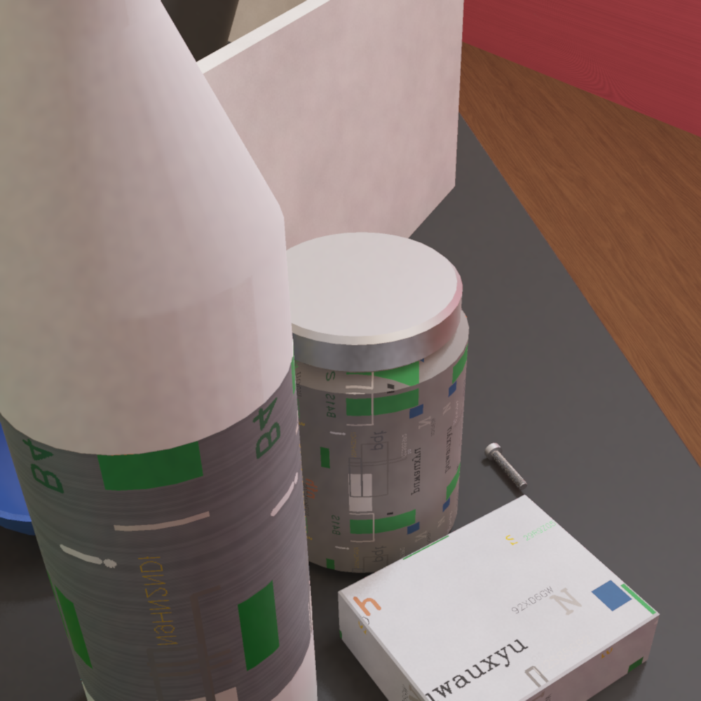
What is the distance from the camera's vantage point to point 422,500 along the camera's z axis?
1.166 ft

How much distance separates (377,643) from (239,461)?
122 millimetres

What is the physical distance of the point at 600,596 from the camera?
0.331 metres

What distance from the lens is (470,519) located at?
0.399m

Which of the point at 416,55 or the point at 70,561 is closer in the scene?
the point at 70,561

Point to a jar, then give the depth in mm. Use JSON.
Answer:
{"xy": [376, 395], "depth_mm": 317}

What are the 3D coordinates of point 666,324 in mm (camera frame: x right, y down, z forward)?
(708, -59, 2121)

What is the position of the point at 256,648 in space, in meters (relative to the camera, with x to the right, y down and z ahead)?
(-0.027, 0.084, 0.268)

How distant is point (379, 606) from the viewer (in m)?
0.329

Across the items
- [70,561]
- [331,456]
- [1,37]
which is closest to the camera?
[1,37]

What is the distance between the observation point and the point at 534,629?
1.051 ft

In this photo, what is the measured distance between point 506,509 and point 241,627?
0.462 feet

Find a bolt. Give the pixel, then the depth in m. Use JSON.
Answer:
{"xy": [496, 456], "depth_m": 0.422}

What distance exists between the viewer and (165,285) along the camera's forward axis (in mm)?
193

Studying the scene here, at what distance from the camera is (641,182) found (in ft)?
8.837

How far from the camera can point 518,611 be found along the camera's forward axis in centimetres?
32.6

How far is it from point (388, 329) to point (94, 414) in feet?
0.419

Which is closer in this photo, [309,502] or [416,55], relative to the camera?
[309,502]

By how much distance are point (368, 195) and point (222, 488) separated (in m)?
0.319
